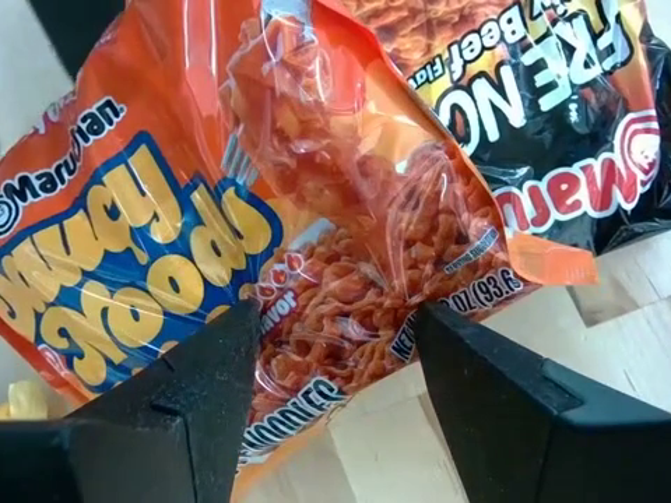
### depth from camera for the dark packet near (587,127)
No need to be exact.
Approx. 10 centimeters.

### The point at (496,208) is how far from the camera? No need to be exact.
Approx. 10 centimeters.

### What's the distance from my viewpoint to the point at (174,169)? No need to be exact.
Approx. 10 centimeters.

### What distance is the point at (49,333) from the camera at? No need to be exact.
Approx. 11 centimeters.

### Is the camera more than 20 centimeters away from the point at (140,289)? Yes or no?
No.

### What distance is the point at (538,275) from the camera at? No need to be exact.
Approx. 10 centimeters.

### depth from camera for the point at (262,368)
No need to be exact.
Approx. 11 centimeters.

